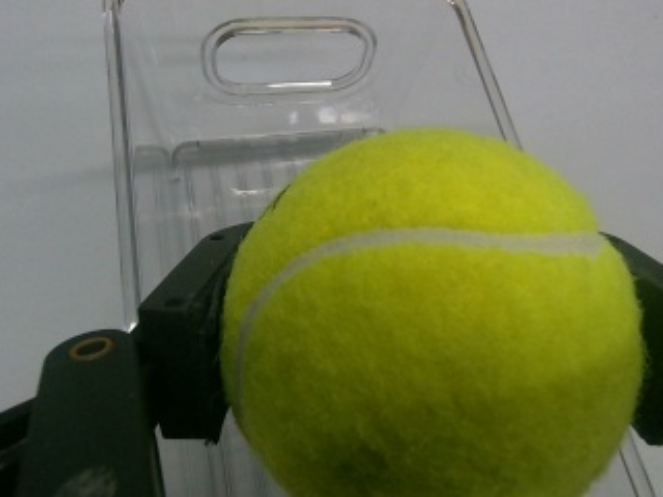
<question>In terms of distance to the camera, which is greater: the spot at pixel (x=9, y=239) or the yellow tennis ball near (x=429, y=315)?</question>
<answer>I think the spot at pixel (x=9, y=239).</answer>
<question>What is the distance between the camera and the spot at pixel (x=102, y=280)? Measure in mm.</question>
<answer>Roughly 174 millimetres.</answer>
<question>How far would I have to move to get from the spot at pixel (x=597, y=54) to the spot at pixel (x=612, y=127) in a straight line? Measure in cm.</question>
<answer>4.9 centimetres or so.</answer>
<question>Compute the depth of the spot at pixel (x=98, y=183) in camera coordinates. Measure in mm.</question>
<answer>Close to 186 millimetres.</answer>
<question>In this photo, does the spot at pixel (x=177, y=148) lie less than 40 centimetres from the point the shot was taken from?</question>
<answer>Yes</answer>
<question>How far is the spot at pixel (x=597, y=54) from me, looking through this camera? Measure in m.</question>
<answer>Maybe 0.245 metres.</answer>
